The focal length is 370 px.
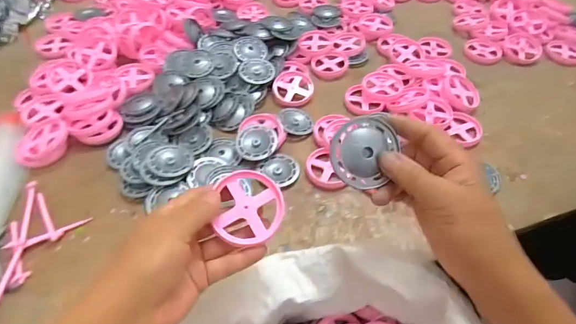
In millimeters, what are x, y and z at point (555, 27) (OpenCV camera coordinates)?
(540, -271, 744)

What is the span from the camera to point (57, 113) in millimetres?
553

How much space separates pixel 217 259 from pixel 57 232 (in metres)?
0.26

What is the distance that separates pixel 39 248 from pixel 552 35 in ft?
3.06

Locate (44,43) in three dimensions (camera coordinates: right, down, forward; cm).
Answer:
(-45.6, -22.2, 68.9)

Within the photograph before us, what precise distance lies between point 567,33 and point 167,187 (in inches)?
31.46

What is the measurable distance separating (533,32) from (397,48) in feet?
0.93

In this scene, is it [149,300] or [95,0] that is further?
[95,0]

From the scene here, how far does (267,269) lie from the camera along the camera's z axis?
36.8 centimetres

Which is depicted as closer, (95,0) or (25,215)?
(25,215)

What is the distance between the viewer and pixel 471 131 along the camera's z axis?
1.826ft

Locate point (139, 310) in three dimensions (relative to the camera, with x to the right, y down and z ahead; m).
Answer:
(-0.089, 0.090, 0.226)

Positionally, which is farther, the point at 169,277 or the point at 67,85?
the point at 67,85

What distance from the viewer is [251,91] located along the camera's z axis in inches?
23.53

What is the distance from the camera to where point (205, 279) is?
11.49 inches

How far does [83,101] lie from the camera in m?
0.57

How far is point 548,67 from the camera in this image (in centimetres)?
66.7

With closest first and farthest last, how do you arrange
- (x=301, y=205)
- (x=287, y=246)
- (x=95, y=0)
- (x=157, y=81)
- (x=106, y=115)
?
(x=287, y=246) → (x=301, y=205) → (x=106, y=115) → (x=157, y=81) → (x=95, y=0)

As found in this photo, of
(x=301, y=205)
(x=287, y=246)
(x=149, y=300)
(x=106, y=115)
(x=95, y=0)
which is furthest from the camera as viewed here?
(x=95, y=0)

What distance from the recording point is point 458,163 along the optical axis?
0.28m

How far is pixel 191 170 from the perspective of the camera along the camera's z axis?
0.49 meters

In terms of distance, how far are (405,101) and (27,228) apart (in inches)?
21.32

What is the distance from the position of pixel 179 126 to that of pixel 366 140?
32.2 centimetres
